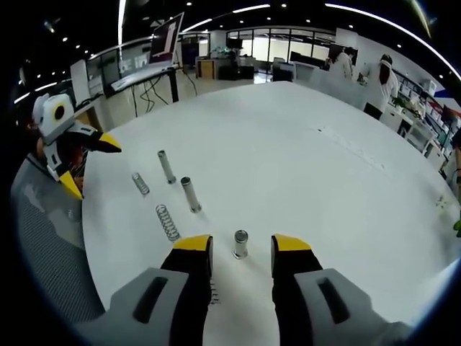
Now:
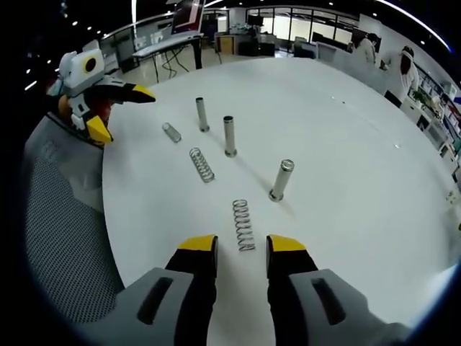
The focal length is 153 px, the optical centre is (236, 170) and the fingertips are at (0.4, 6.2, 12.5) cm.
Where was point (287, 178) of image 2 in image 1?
[245, 244]
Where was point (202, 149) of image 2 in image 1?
[168, 205]
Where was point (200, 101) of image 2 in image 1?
[163, 155]
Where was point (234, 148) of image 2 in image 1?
[197, 204]
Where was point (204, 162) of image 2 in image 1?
[170, 220]
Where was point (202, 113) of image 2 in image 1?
[166, 166]
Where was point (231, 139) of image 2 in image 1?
[193, 197]
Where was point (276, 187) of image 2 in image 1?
[237, 249]
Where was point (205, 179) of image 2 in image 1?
[171, 238]
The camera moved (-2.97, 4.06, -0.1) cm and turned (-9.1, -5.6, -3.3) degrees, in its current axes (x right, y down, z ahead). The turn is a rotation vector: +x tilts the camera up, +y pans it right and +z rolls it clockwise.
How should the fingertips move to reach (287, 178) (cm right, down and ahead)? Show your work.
In image 1: (245, 244)
Lens distortion: too large to triangulate
Depth ≈ 13.5 cm
Right of the camera ≈ 4.7 cm
Down from the camera ≈ 0.7 cm
Offset = (right, down, depth) - fingertips = (4.7, 0.7, 13.5) - (0.4, 6.2, 12.5) = (4.3, -5.5, 1.0) cm
Between the fingers? no
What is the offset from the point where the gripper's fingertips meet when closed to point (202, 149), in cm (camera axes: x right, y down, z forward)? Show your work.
In image 1: (168, 205)
Lens distortion: too large to triangulate
Depth ≈ 21.7 cm
Right of the camera = (x - centre x) · depth / focal length = (202 - 236) · 21.7 / 153 = -4.8 cm
Down from the camera = (y - centre y) · depth / focal length = (149 - 170) · 21.7 / 153 = -3.0 cm
Offset = (right, down, depth) - fingertips = (-4.8, -3.0, 21.7) - (0.4, 6.2, 12.5) = (-5.2, -9.2, 9.2) cm
Between the fingers? no
